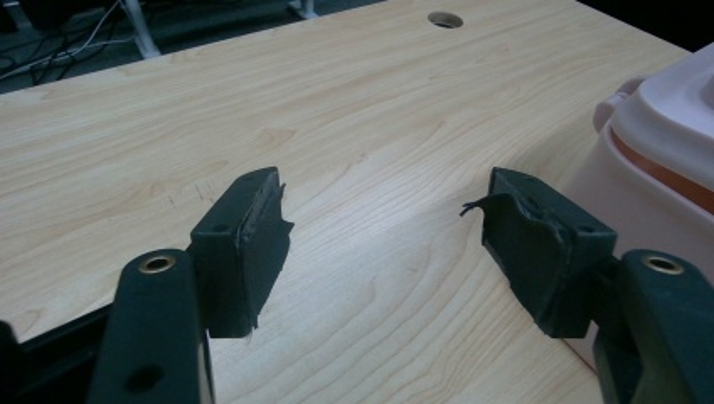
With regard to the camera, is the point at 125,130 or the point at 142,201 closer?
the point at 142,201

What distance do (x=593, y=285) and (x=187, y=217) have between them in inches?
10.19

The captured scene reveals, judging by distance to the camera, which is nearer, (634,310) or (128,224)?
(634,310)

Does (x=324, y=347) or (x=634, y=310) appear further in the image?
(x=324, y=347)

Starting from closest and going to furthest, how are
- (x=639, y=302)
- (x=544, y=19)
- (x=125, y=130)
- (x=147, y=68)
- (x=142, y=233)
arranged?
(x=639, y=302), (x=142, y=233), (x=125, y=130), (x=147, y=68), (x=544, y=19)

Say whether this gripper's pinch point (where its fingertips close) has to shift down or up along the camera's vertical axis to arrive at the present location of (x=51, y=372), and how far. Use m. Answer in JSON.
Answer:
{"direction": "down", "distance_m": 0.021}

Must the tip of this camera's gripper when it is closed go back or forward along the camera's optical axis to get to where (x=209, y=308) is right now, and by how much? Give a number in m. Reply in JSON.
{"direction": "back", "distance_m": 0.035}

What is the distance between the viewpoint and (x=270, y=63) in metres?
0.403

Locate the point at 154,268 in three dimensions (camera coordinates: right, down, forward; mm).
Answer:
(-39, 13, 69)

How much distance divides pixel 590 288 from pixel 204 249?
8.0 cm

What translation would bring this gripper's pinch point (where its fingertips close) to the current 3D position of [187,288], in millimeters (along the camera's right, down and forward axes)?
(-39, 8, -50)

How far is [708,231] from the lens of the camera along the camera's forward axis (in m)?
0.136

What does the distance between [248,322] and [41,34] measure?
2.070 metres

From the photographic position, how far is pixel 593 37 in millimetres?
505

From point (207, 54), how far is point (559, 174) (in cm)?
38.3

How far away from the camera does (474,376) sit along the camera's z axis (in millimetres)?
213

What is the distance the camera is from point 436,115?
1.206ft

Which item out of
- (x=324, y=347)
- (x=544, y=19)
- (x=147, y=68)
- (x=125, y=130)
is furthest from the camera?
(x=544, y=19)

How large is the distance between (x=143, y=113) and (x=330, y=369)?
11.13 inches

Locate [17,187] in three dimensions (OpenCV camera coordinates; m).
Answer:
(-0.255, -0.011, 0.272)

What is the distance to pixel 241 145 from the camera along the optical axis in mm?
319

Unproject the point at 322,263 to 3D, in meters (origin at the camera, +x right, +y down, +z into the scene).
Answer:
(-0.024, 0.042, 0.253)

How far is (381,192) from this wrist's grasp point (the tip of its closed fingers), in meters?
0.185

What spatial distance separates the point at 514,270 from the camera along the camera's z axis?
9.1 centimetres

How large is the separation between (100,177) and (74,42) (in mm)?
1684

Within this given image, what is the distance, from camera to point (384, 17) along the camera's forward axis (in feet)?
1.614

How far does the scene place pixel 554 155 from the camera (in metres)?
0.342
